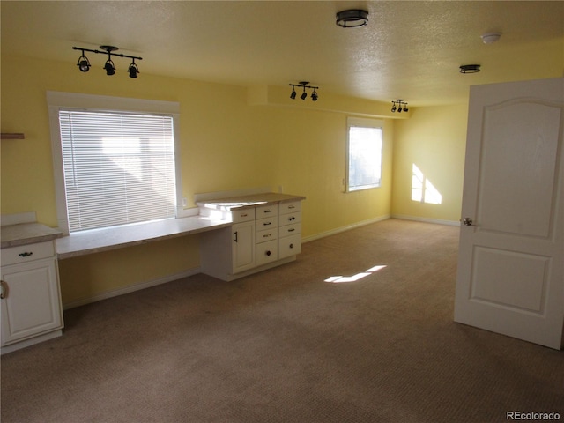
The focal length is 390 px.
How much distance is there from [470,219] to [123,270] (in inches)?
138

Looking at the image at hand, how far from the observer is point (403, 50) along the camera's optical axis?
129 inches

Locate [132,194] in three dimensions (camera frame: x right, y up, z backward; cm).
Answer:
(-164, 19, -430)

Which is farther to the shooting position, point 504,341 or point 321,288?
point 321,288

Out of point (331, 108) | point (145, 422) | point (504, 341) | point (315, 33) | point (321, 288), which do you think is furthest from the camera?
point (331, 108)

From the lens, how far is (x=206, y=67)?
392cm

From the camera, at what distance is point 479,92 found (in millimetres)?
3191

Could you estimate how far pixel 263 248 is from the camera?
16.2 ft

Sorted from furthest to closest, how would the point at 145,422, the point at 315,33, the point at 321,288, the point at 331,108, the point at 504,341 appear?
the point at 331,108 > the point at 321,288 > the point at 504,341 > the point at 315,33 > the point at 145,422

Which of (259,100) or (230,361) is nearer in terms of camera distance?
(230,361)

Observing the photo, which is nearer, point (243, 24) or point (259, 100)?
point (243, 24)

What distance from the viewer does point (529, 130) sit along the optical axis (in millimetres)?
3000

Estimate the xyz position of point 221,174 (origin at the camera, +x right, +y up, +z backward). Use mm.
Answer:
(-791, 479, -5141)

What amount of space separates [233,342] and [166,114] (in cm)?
267

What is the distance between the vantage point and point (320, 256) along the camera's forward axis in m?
5.77

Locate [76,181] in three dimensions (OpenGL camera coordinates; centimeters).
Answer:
(-202, 29, -386)

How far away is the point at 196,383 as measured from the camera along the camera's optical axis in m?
2.67

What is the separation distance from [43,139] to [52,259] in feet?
3.94

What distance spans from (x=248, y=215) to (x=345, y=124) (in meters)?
3.30

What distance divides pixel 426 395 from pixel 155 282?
318cm

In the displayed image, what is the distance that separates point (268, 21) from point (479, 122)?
1.92 meters

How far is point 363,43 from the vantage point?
3.02 meters

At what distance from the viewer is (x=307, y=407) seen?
2.41 m
